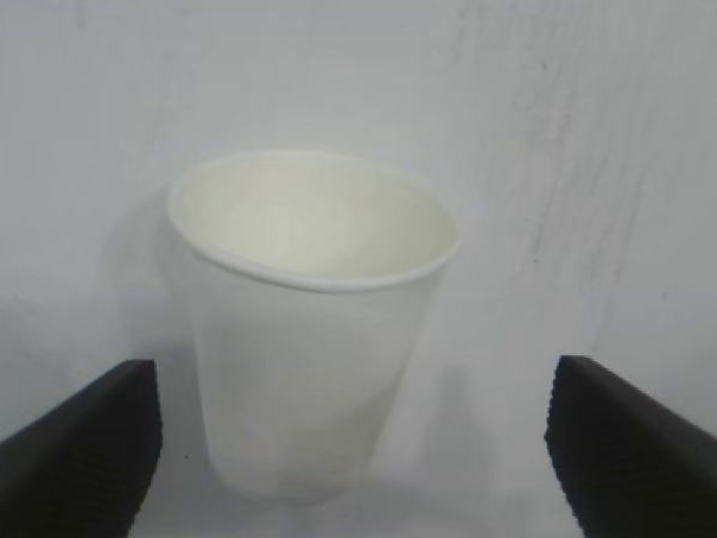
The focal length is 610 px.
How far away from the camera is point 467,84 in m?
0.190

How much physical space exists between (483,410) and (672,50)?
13.7 cm

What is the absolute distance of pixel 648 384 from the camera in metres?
0.220

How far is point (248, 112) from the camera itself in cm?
20.1

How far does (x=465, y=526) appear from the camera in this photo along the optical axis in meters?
0.254

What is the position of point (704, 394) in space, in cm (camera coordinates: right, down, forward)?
(12.3, 4.5, 21.9)

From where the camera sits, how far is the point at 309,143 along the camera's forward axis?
0.202m

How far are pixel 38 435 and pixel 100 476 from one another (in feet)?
0.044

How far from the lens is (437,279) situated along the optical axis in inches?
8.42

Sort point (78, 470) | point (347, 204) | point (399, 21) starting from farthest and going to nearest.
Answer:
point (347, 204) → point (399, 21) → point (78, 470)

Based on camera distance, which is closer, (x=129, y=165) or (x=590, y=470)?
(x=590, y=470)

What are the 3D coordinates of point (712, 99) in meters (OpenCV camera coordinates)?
(0.106, -0.051, 0.183)

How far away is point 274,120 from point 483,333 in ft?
0.341

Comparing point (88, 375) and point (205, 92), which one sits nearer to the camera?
point (205, 92)

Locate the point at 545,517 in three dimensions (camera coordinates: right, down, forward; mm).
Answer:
(75, 99, 247)

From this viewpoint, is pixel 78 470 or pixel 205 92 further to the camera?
pixel 205 92

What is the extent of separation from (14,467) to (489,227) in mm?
158

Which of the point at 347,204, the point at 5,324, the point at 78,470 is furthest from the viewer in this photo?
the point at 5,324

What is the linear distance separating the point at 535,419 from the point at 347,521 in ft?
0.301

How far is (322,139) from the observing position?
20.1 cm

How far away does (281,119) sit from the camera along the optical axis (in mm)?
200

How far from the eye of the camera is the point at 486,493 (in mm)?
247

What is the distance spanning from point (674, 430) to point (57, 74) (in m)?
0.205
